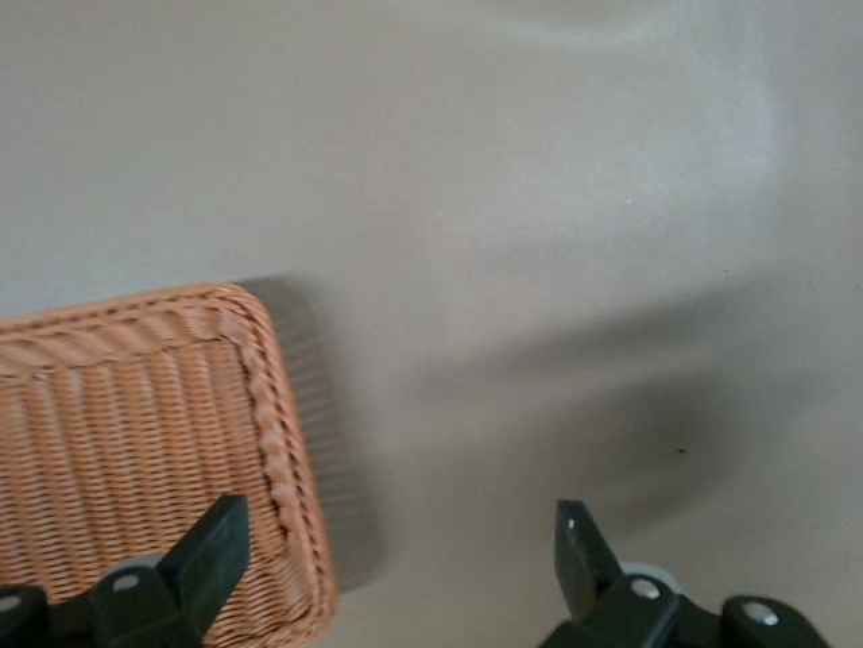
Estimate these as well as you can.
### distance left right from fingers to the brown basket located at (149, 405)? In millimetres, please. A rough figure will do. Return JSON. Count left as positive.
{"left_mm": 194}

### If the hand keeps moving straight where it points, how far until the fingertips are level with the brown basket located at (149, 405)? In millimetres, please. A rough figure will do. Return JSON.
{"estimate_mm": 204}

